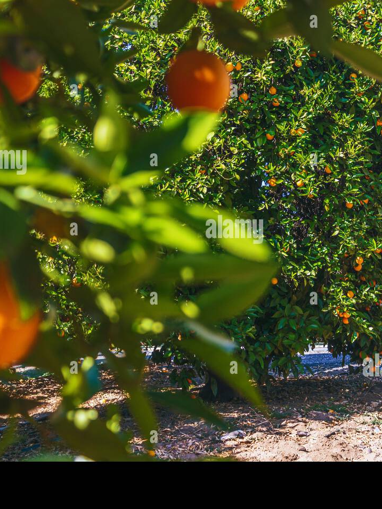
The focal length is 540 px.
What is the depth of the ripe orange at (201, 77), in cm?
67.9
